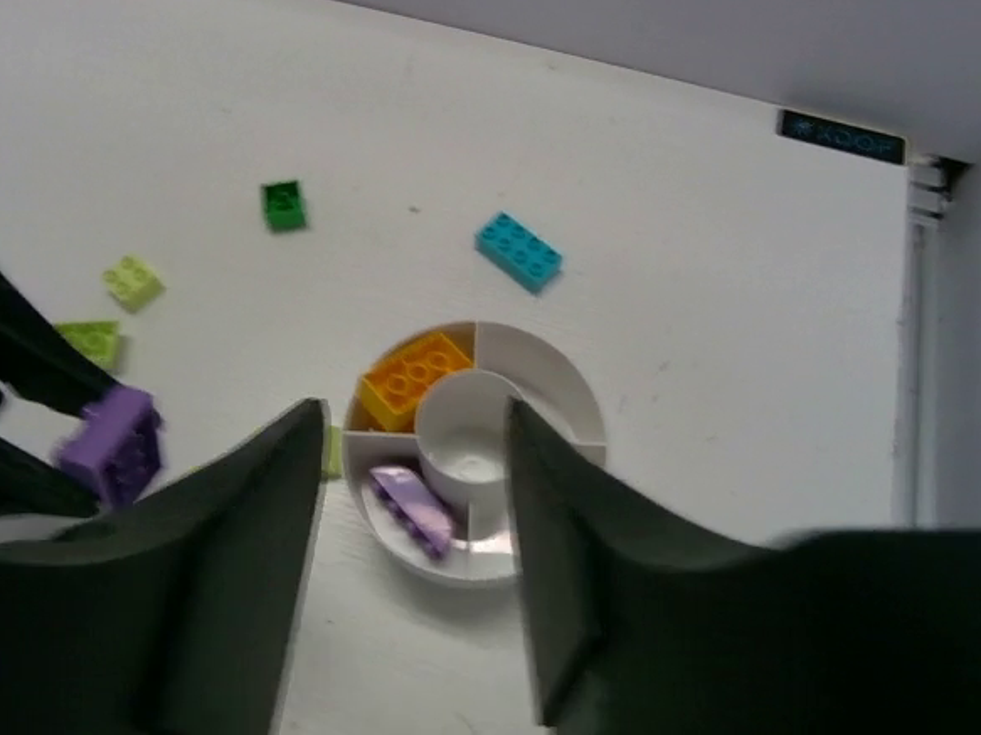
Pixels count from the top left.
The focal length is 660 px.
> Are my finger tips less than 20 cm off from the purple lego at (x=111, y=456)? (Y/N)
Y
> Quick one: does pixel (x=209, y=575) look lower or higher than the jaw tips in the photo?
lower
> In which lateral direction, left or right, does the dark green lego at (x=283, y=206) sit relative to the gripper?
left
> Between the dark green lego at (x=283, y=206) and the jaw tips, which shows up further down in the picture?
the jaw tips
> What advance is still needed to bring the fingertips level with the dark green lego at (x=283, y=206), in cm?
33.5
